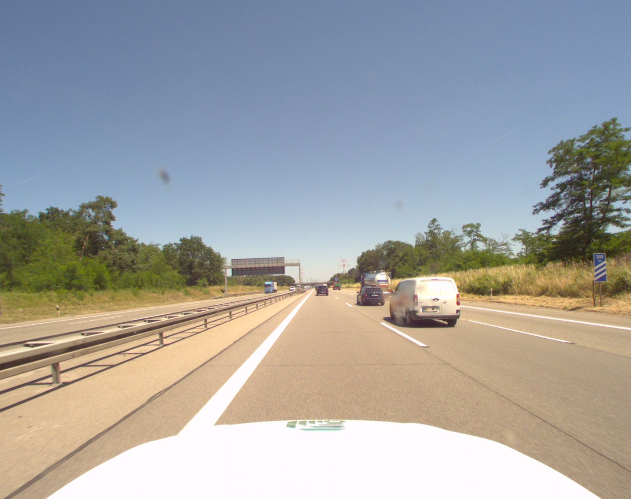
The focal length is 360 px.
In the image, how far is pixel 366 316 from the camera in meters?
17.9

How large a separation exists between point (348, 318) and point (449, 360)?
10.1m

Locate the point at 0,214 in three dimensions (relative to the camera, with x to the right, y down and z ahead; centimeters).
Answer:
(-3714, -401, 4276)

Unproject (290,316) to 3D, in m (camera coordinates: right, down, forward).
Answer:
(-1.36, 3.48, 18.76)

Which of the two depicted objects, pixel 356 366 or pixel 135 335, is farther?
pixel 135 335

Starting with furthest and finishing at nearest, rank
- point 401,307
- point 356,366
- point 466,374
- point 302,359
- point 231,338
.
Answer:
point 401,307 → point 231,338 → point 302,359 → point 356,366 → point 466,374

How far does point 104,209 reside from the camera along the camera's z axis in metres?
61.9

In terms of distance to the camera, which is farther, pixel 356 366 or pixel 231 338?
pixel 231 338

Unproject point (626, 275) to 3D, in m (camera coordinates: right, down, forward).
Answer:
(16.65, 1.45, 19.66)

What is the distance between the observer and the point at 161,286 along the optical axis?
63650 mm

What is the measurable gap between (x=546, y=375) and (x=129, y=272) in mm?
74393

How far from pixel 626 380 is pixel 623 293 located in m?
18.2

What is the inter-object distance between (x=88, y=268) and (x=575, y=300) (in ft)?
168

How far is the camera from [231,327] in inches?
541

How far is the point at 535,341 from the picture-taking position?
9331 mm

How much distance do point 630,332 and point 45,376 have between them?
49.5ft

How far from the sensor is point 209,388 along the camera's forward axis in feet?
17.4

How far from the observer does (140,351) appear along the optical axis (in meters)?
8.73

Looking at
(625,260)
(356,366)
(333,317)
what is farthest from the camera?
(625,260)

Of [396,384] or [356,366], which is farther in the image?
[356,366]

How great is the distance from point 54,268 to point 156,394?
46352 mm

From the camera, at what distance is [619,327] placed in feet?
40.1

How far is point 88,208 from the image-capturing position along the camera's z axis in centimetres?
5873
